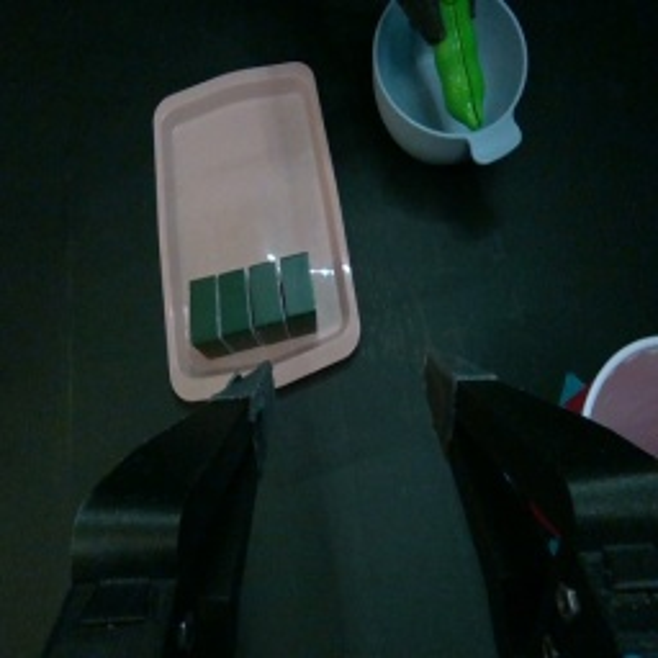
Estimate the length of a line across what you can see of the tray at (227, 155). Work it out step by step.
Actual size: about 15.3 cm
Edges: (159, 251), (342, 225)
Apparent size = sqrt((342 - 159)^2 + (251 - 225)^2) = 185 px
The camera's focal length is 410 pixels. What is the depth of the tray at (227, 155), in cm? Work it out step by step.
Distance from the camera = focal length * actual size / apparent size = 410 * 15.3 / 185 = 33.9 cm
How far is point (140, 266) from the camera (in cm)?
34.1
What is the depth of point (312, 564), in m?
0.283
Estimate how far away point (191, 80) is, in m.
0.388
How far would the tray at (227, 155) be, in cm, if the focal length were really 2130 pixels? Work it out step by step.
Distance from the camera = focal length * actual size / apparent size = 2130 * 15.3 / 185 = 176.2 cm
